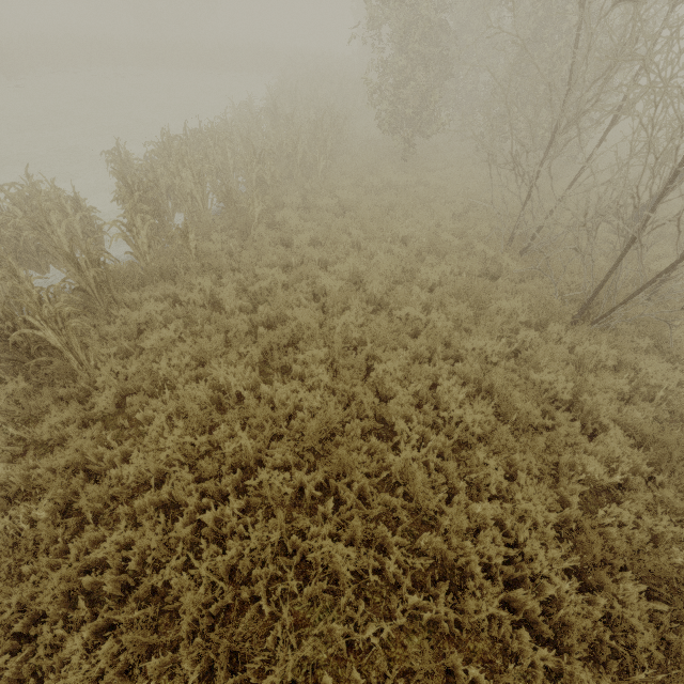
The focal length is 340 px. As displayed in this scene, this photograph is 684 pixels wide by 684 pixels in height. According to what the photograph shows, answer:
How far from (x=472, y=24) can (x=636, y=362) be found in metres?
15.3

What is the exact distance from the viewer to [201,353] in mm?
6133

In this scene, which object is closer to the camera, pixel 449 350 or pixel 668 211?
pixel 449 350

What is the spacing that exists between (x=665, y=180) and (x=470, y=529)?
21.3 ft

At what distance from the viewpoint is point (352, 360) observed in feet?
20.0

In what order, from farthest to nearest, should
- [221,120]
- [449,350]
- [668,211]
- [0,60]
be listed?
1. [0,60]
2. [221,120]
3. [668,211]
4. [449,350]

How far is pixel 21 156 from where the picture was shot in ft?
47.7

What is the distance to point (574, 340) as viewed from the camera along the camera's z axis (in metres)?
6.51

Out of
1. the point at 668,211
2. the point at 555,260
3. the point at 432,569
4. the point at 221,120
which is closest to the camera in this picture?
the point at 432,569

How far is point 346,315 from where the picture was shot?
20.7ft

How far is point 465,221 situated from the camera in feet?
34.5

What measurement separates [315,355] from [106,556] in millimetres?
3706

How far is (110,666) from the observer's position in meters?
3.36

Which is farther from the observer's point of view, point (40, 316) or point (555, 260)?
point (555, 260)

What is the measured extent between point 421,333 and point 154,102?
26.0 m

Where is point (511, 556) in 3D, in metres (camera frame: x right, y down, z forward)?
(2.11, 2.67, 4.26)

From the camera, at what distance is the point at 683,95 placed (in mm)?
4102

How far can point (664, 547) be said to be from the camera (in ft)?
13.4

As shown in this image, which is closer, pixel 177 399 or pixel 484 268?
pixel 177 399

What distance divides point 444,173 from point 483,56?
582 centimetres

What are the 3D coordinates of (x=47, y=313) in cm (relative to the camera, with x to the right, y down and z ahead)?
(-477, -46, 554)
